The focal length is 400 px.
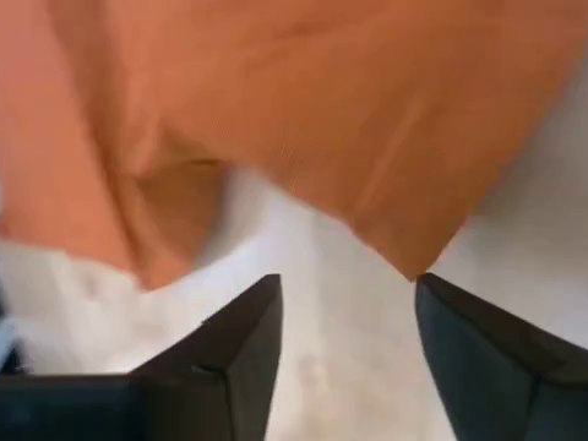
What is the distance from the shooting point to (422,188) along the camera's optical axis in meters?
0.113

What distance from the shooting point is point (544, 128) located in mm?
92

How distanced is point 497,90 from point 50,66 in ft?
0.772

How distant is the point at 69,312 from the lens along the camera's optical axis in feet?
1.123

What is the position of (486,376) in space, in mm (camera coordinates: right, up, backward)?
(35, -29, -71)

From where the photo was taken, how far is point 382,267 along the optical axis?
133 mm

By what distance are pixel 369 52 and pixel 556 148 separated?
0.181 ft

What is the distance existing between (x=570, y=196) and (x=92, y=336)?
33.9 cm

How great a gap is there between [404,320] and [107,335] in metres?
0.251

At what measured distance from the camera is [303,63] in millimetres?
126

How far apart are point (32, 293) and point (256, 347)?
40.0cm

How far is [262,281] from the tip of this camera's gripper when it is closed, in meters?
0.025

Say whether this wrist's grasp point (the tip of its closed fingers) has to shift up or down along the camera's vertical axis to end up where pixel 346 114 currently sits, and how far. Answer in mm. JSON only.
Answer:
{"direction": "up", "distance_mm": 51}

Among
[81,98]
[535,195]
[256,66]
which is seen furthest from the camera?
[81,98]

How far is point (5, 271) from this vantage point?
42.7 centimetres

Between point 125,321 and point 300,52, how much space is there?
0.225 meters

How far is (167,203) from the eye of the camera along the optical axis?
0.193m

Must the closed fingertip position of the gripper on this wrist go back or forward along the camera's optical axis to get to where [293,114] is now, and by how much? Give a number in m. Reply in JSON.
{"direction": "forward", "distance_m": 0.023}

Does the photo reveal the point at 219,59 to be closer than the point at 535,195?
No

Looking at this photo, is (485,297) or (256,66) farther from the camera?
(256,66)

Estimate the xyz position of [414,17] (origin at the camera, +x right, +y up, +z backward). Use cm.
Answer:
(3.2, 5.4, -10.4)

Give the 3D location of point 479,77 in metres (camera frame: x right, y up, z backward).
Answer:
(0.046, 0.035, -0.096)

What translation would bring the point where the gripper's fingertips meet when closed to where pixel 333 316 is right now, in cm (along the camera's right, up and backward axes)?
(0.0, -1.8, -4.5)

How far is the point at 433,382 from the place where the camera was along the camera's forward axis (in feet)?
0.439

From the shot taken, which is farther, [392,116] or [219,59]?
[219,59]

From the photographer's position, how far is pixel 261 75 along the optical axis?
5.42 inches

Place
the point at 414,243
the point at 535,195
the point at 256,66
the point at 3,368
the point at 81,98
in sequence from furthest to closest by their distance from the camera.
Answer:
the point at 3,368 > the point at 81,98 > the point at 256,66 > the point at 414,243 > the point at 535,195
